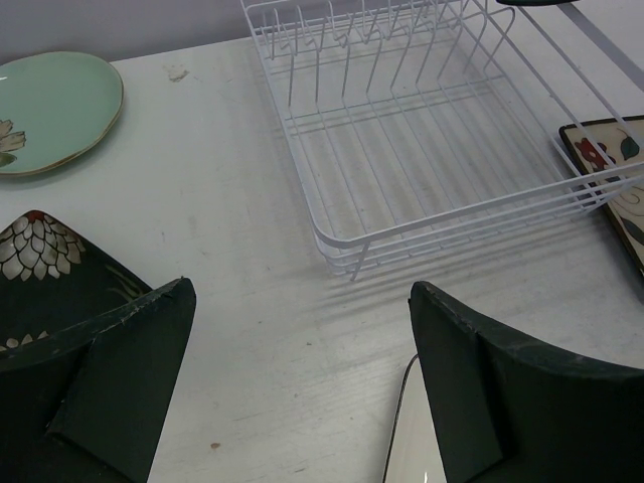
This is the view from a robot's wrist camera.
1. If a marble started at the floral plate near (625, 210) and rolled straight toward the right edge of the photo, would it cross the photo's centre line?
No.
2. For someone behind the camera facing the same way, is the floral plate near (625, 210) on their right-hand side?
Yes.
